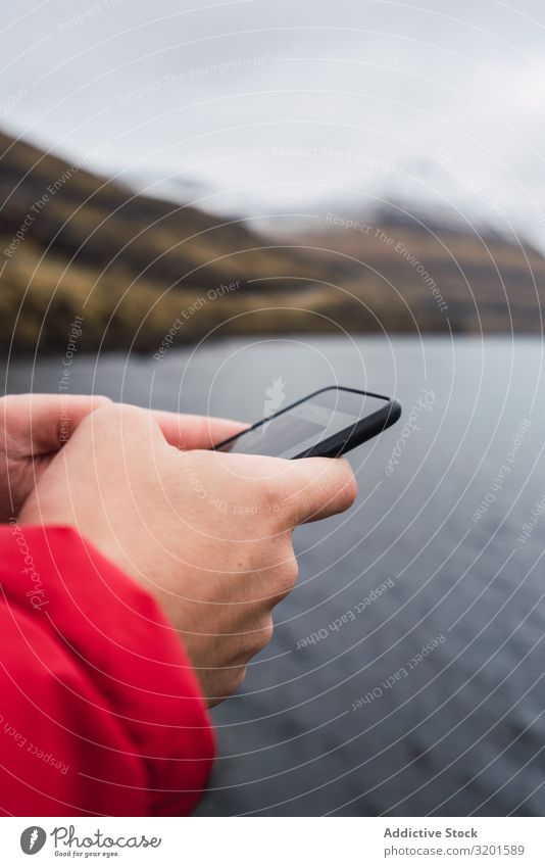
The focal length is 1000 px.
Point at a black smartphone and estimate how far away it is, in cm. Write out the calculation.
Location: (318, 426)
Edges: (216, 448), (400, 407)
Span in the image = sqrt((400 - 216)^2 + (448 - 407)^2) = 189 px
Physical span ≈ 8.5 cm
Distance = focal length * physical span / span in the image = 1000 * 8.5 / 189 = 45.0 cm
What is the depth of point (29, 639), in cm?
30.1
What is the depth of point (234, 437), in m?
0.468
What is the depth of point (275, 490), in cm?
39.5
